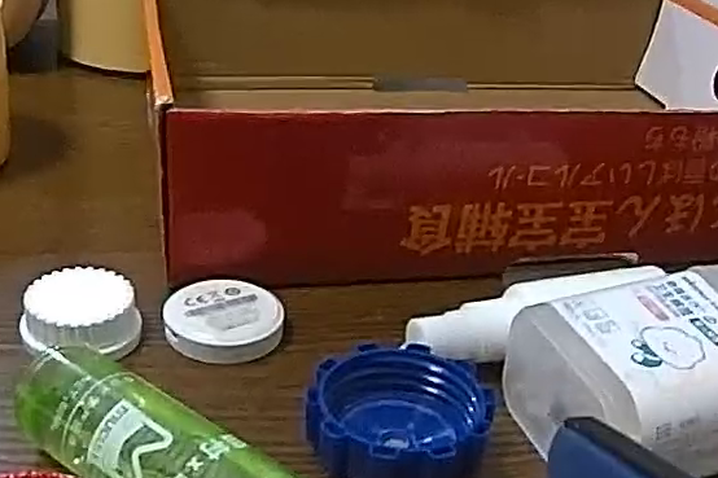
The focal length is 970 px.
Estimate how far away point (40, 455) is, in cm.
27.3
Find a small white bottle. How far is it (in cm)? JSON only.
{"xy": [704, 367], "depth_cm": 24.5}
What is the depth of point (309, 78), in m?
0.567
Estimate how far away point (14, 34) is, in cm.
57.4
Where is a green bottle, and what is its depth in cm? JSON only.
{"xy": [106, 425], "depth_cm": 24.1}
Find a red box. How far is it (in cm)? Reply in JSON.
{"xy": [345, 127], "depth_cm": 33.3}
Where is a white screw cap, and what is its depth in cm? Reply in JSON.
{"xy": [86, 303], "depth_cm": 32.0}
